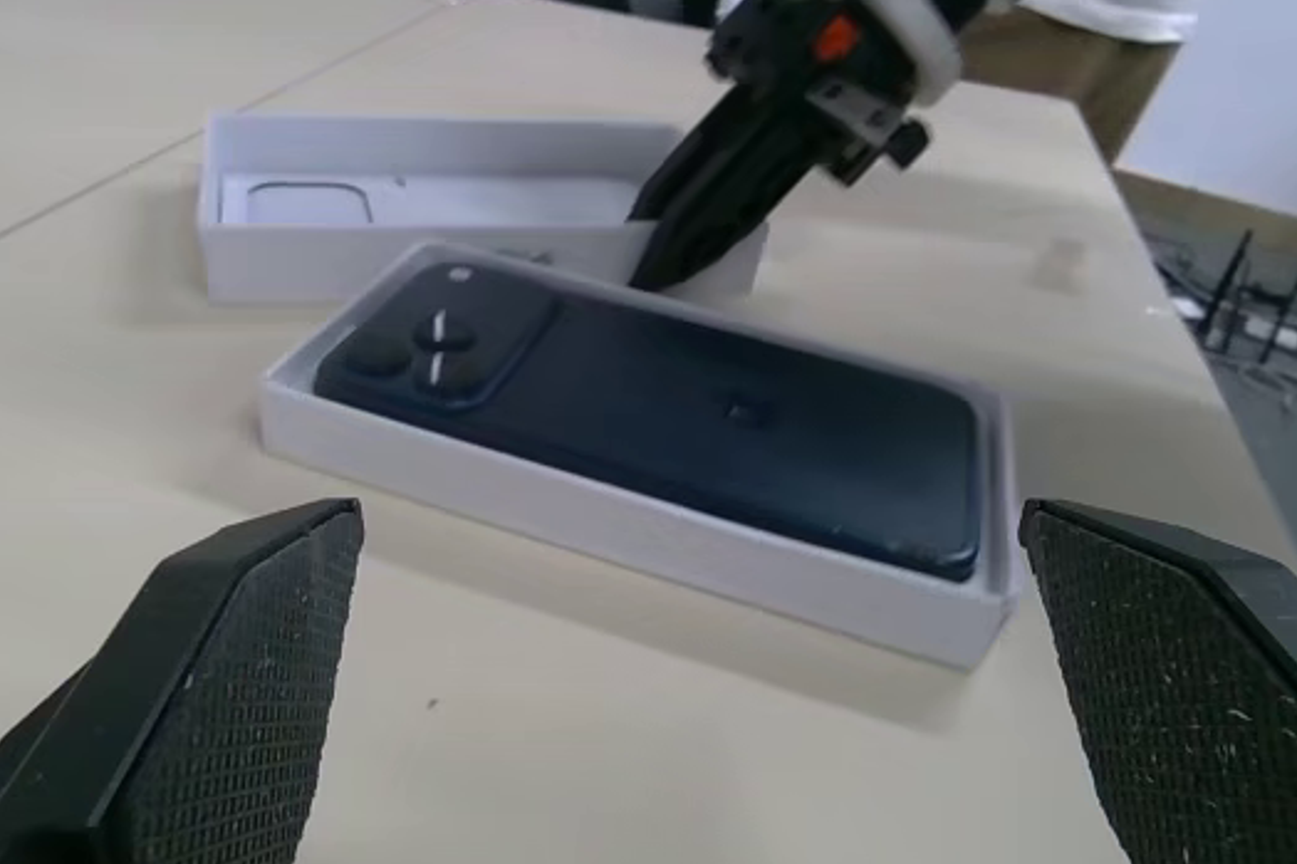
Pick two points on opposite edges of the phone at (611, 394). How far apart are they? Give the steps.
Real span: about 15.6 cm
Endpoints: (357, 325), (980, 494)
Span in the image = sqrt((980 - 357)^2 + (494 - 325)^2) = 646 px
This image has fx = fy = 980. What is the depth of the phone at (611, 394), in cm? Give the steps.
Depth = focal length * real span / span in the image = 980 * 15.6 / 646 = 23.7 cm
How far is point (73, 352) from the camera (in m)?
0.263
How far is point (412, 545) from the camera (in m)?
0.220
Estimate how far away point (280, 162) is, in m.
0.361
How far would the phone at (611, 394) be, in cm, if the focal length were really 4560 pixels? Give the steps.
Depth = focal length * real span / span in the image = 4560 * 15.6 / 646 = 110.1 cm
